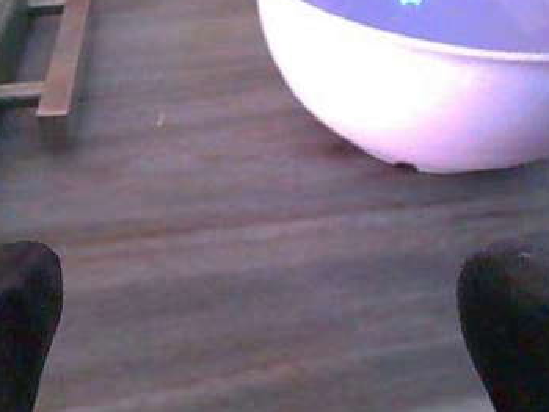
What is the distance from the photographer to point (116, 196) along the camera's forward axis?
0.679 feet

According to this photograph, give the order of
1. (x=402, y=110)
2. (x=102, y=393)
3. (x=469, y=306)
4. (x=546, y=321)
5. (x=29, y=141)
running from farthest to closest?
(x=29, y=141)
(x=402, y=110)
(x=102, y=393)
(x=469, y=306)
(x=546, y=321)

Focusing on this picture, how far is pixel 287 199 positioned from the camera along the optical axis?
20.9cm

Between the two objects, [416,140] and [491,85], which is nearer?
[491,85]

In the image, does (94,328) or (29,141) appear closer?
(94,328)

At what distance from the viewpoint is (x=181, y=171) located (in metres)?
0.219

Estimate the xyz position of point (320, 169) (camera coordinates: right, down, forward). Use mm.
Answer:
(16, -12, 222)

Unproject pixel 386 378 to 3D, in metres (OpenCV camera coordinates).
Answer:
(0.028, 0.043, 0.159)

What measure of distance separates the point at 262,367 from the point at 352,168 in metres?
0.088

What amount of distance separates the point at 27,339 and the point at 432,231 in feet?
0.474

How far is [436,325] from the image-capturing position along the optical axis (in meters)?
0.173

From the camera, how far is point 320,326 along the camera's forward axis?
0.170 m

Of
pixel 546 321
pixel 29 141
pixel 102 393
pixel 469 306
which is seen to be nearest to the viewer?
pixel 546 321

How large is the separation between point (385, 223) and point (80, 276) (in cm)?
9.4

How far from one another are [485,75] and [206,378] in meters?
0.104

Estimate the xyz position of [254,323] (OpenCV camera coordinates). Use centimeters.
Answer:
(-0.5, 3.2, 17.0)

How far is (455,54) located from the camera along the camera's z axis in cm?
16.1

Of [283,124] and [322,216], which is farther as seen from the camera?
[283,124]

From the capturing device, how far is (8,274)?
0.079m

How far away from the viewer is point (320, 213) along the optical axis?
0.671ft

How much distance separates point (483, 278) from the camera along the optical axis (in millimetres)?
94

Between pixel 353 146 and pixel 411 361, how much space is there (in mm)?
93

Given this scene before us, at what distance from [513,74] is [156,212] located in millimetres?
109
